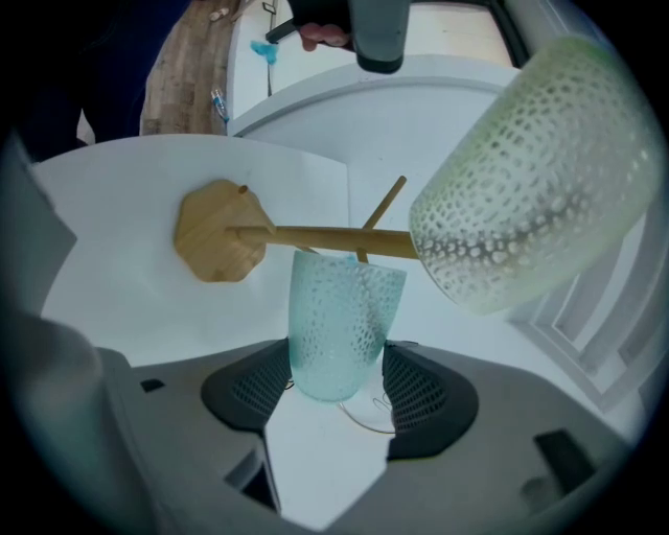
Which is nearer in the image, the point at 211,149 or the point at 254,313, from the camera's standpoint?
the point at 211,149

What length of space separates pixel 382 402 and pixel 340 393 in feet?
0.851

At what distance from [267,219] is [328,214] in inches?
15.28

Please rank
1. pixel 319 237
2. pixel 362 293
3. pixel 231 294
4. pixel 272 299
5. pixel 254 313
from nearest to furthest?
pixel 362 293 → pixel 319 237 → pixel 231 294 → pixel 254 313 → pixel 272 299

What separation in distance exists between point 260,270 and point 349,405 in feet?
1.360

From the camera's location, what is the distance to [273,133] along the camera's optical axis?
62.6 centimetres

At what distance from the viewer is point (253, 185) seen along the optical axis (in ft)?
0.799

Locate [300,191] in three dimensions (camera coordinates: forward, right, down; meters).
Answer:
(0.362, -0.086, -0.173)

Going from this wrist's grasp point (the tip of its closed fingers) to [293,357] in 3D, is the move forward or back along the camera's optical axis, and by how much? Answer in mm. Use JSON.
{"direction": "back", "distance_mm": 19}

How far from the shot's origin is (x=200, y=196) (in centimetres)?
16.0

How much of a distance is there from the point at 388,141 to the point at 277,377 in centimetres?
69.1

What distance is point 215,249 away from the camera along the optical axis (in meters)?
0.195

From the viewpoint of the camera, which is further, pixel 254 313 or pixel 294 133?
pixel 294 133

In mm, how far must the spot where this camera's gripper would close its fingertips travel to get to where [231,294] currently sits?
215

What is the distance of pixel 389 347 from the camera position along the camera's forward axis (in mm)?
82

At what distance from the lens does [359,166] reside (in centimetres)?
55.9

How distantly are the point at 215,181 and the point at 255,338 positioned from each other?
30.0cm

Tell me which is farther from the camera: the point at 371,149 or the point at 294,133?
the point at 294,133

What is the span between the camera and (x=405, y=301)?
0.679 meters

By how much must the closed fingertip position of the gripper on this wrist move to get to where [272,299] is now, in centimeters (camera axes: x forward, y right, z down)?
(22.4, -13.3, 2.9)

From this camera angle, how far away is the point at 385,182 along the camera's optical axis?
54.6cm

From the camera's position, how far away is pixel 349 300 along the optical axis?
0.078 metres

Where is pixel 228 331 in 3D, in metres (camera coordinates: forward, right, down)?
(0.235, -0.190, 0.123)

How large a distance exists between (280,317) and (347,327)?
332 millimetres

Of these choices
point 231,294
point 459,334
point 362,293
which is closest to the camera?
point 362,293

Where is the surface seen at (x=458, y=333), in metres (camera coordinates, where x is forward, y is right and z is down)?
(0.502, 0.490, 0.285)

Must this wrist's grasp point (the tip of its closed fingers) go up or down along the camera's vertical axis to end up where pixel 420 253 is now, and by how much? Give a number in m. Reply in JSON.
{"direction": "up", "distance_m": 0.057}
